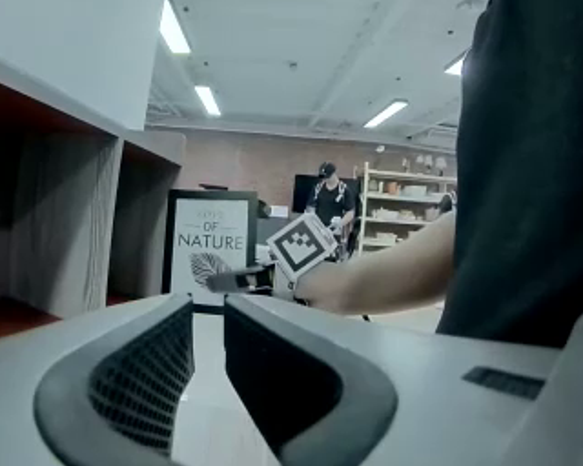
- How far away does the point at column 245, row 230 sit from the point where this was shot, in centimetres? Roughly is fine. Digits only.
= 44
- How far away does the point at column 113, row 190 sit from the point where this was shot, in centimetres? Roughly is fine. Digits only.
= 22
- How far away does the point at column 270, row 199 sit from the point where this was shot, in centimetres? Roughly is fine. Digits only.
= 439
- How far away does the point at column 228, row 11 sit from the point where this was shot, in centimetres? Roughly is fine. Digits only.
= 188
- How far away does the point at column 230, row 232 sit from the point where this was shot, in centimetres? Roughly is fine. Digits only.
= 44
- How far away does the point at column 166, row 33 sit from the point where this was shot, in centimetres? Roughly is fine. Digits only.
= 158
